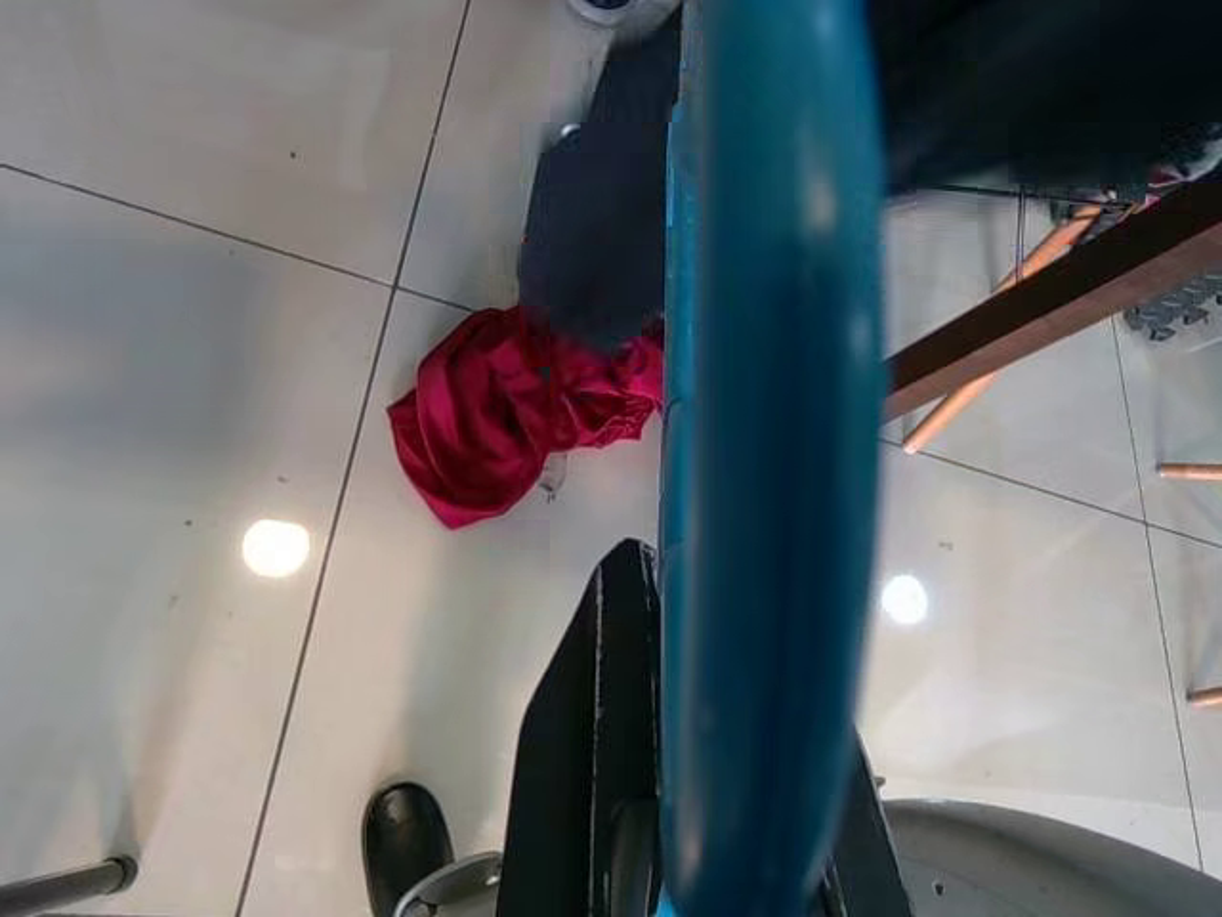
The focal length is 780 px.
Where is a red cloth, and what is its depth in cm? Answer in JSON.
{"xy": [506, 392], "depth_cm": 76.9}
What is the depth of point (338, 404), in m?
0.737
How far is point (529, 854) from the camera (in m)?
0.066
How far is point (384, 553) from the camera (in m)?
0.712
